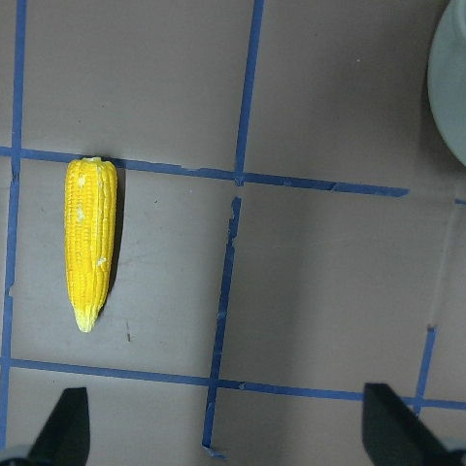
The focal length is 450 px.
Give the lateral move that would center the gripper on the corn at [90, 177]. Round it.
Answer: For the corn at [90, 177]: 11 cm to the left.
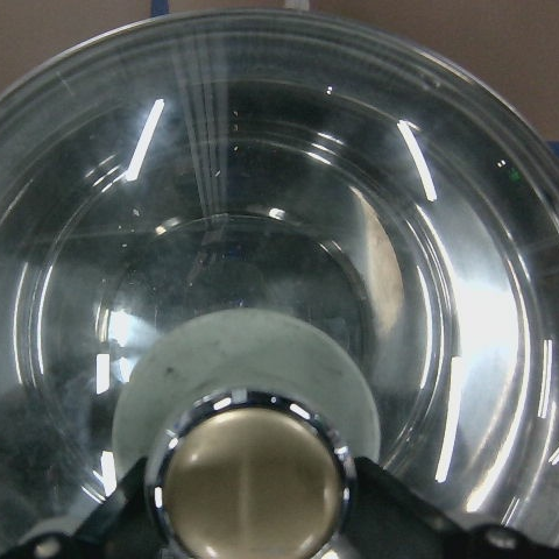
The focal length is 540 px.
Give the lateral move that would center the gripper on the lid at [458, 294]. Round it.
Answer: For the lid at [458, 294]: 9 cm to the right.
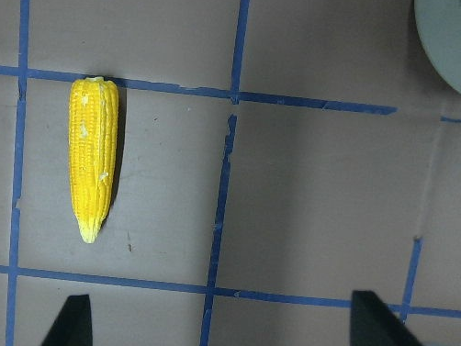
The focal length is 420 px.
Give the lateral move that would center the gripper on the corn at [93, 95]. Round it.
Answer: For the corn at [93, 95]: 11 cm to the left.
